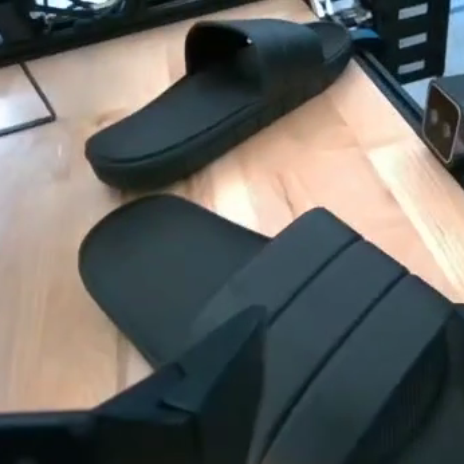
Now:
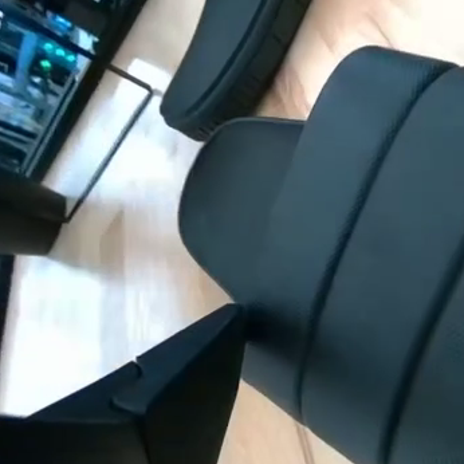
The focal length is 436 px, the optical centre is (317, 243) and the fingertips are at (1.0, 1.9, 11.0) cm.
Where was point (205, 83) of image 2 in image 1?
[144, 150]
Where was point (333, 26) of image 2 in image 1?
[252, 166]
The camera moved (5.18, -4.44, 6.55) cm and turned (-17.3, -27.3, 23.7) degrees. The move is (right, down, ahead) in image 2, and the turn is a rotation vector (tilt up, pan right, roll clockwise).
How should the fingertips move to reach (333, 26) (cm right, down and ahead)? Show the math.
Same point in image 1: (252, 166)
Lens distortion: small
Corrected for the turn = (252, 166) rotated by (17.3, 27.3, -23.7) degrees = (405, 7)
Disparity in x = 405 - 333 = 72 px
Pixels from centre = 405 - 317 = 88 px
Depth = (focal length * move right - pixels from centre * move ahead) / disparity = (436 * 5.18 - 88 * 6.55) / 72 = (2258.48 - 576.4) / 72 = 1682.08 / 72 = 23.4 cm
Right of the camera = (x - centre x) * depth / focal length = (333 - 317) * 23.4 / 436 = 0.9 cm
Down from the camera = (y - centre y) * depth / focal length = (26 - 243) * 23.4 / 436 = -11.6 cm
From the fingertips = (right, down, depth) - fingertips = (0.9, -11.6, 23.4) - (1.0, 1.9, 11.0) = (-0.1, -13.5, 12.4) cm
Between the fingers? no
